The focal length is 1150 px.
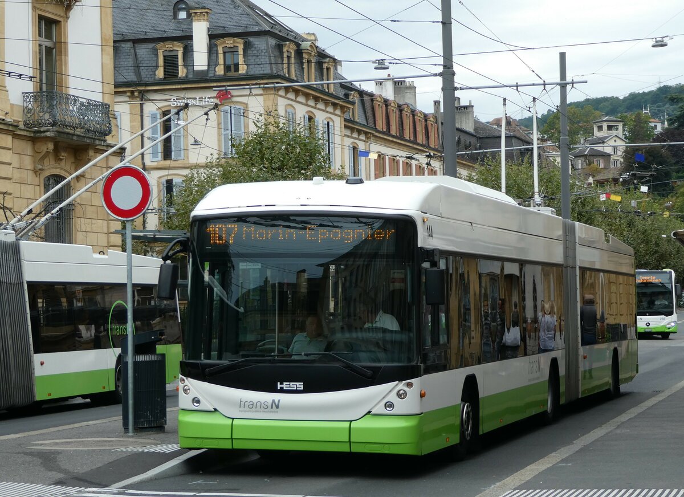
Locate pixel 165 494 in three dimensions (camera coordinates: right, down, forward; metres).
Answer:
(-1.33, 1.85, 8.69)

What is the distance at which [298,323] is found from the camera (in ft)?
31.4

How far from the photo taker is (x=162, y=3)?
54.8 meters

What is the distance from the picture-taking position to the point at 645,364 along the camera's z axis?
30.8 metres

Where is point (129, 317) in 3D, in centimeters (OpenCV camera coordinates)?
(-225, 73, 1222)

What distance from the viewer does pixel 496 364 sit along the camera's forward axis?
39.6 feet

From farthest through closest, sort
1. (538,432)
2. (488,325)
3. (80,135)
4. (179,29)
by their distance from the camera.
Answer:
1. (179,29)
2. (80,135)
3. (538,432)
4. (488,325)

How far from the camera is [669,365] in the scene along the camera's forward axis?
30.2 m

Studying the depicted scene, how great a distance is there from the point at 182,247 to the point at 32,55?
18924 millimetres

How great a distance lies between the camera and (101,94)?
1208 inches

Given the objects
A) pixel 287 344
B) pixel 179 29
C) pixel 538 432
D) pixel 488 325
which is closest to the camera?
pixel 287 344

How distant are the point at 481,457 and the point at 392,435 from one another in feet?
7.45

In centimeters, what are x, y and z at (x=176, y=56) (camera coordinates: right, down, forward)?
(-758, -881, 5294)

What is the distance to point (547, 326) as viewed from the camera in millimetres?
14703

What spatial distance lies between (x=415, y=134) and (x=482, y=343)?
2451 inches

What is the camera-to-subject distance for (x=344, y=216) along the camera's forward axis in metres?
9.79

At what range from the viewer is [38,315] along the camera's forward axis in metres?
17.5

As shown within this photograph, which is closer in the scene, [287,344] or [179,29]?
[287,344]

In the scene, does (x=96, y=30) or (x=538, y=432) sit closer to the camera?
(x=538, y=432)

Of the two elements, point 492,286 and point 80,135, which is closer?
point 492,286

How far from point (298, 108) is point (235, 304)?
44.9 metres

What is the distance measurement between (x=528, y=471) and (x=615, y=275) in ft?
34.2

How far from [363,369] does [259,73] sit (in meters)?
43.8
